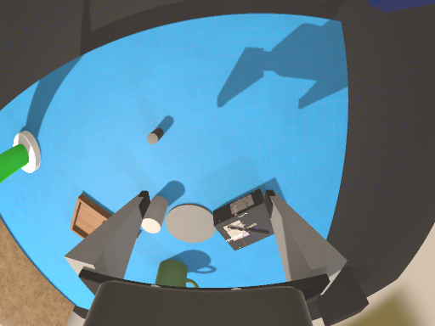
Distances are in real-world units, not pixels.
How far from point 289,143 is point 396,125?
1767 millimetres

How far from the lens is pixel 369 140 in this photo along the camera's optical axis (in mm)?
1187

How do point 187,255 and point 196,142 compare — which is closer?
point 196,142

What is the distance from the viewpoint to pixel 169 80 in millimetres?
232

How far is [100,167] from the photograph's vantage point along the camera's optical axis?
0.280 meters

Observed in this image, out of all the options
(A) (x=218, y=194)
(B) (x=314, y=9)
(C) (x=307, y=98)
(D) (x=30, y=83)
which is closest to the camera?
(C) (x=307, y=98)

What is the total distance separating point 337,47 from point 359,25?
1.347 m

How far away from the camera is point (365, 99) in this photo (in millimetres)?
1058

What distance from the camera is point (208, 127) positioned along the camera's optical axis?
26.0cm

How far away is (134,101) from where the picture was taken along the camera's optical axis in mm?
241

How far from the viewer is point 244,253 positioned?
1.198 ft

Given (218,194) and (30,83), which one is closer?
(218,194)

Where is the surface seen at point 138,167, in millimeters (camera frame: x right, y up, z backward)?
(-125, -6, -281)

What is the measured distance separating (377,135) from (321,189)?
1472mm

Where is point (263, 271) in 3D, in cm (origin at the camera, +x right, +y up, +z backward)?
(11.3, -26.5, -39.8)

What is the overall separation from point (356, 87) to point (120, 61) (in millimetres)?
1458

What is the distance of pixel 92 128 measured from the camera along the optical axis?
0.252m
